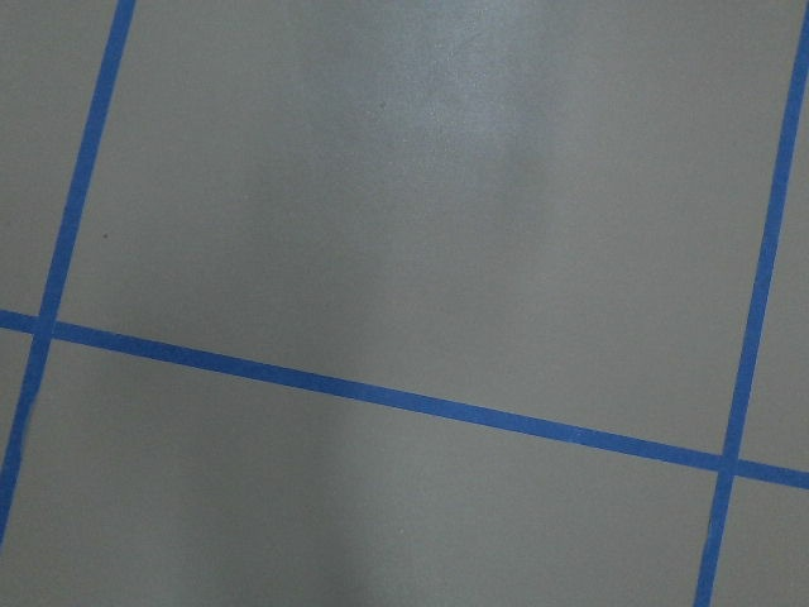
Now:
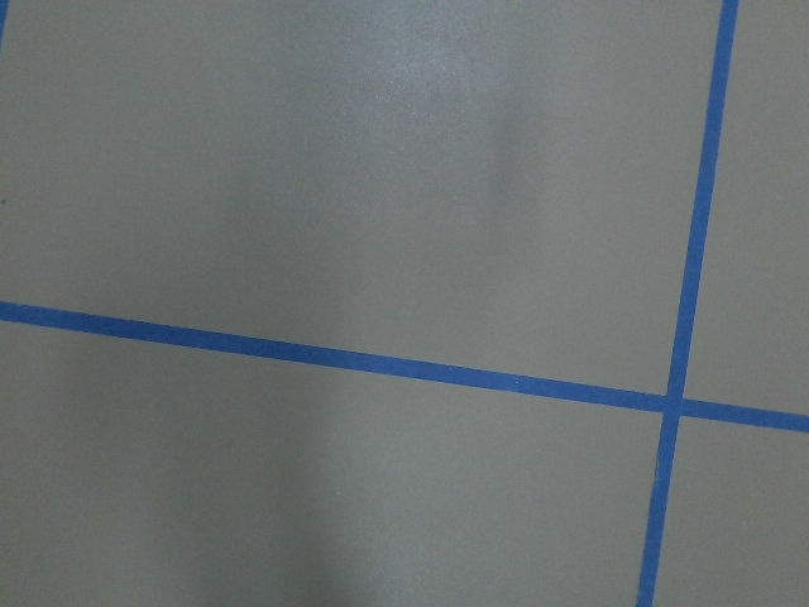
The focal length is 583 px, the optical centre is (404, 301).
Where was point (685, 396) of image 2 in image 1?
[741, 457]
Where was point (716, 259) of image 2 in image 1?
[775, 326]
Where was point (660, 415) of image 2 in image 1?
[714, 474]
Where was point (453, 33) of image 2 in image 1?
[534, 100]
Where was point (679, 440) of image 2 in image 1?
[732, 499]
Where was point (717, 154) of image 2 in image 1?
[780, 226]
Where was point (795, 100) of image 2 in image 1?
out of view
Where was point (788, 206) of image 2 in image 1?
out of view
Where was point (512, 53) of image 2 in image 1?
[589, 122]
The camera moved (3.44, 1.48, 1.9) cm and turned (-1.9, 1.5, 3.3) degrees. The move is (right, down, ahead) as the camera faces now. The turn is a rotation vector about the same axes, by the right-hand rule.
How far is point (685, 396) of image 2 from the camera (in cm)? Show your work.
In image 1: (741, 457)
Lens distortion: small
Corrected for the turn = (741, 457) rotated by (1.9, -1.5, -3.3) degrees = (726, 416)
Shift in x = 726 − 685 = 41 px
Pixels from centre = 726 − 404 = 322 px
Depth = (focal length × move right − pixels from centre × move ahead) / shift = (583 × 3.44 − 322 × 1.9) / 41 = (2005.52 − 611.8) / 41 = 1393.72 / 41 = 34.0 cm
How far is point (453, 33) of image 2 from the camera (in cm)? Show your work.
In image 1: (534, 100)
Lens distortion: small
Corrected for the turn = (534, 100) rotated by (1.9, -1.5, -3.3) degrees = (507, 72)
Shift in x = 507 − 453 = 54 px
Pixels from centre = 507 − 404 = 103 px
Depth = (focal length × move right − pixels from centre × move ahead) / shift = (583 × 3.44 − 103 × 1.9) / 54 = (2005.52 − 195.7) / 54 = 1809.82 / 54 = 33.5 cm
